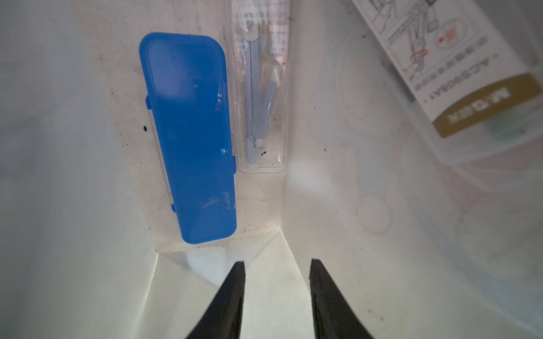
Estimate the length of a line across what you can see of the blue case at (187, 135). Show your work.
Actual size ≈ 5.9 cm
Endpoints: (159, 140), (230, 130)
Size in pixels = sqrt((230 - 159)^2 + (140 - 130)^2) = 72 px
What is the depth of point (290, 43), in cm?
13.9
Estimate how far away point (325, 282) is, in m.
0.080
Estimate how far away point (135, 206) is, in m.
0.188
